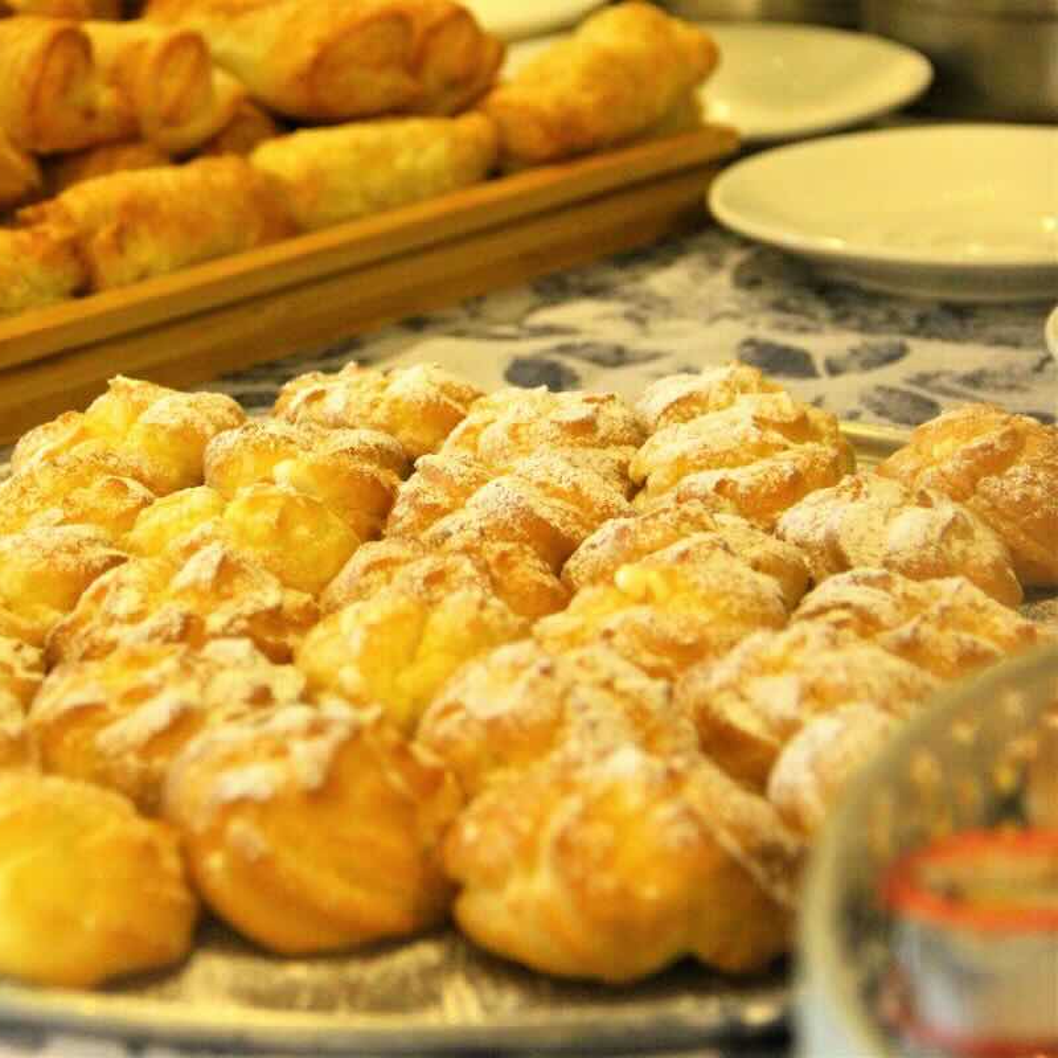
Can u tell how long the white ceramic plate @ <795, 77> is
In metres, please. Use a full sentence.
In real life, the white ceramic plate @ <795, 77> is about 0.172 metres long.
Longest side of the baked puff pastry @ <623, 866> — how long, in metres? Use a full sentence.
At its longest, the baked puff pastry @ <623, 866> measures roughly 0.062 metres.
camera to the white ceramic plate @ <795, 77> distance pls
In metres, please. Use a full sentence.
The white ceramic plate @ <795, 77> lies at roughly 1.286 metres from the camera.
